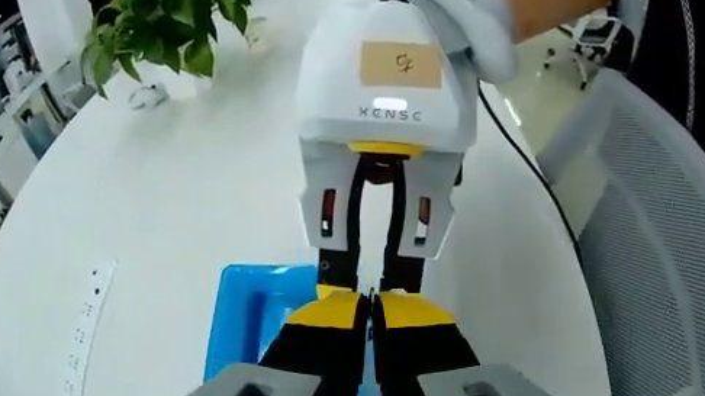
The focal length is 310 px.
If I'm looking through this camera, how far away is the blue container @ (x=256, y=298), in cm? about 26.4 centimetres
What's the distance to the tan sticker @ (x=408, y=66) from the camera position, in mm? about 92 millimetres
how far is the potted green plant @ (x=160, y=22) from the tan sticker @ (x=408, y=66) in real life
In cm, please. about 52.4 centimetres
